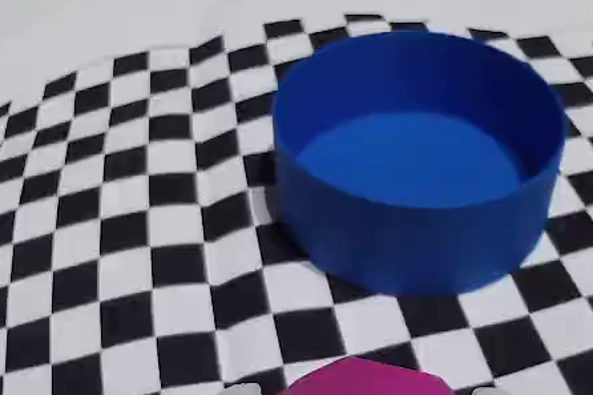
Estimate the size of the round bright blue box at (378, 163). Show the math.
True size ~ 9.0 cm
Edge pixels: (275, 163), (559, 163)
Size in the image = 559 - 275 = 284 px
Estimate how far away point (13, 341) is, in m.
0.223
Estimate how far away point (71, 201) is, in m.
0.264
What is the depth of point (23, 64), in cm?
34.0
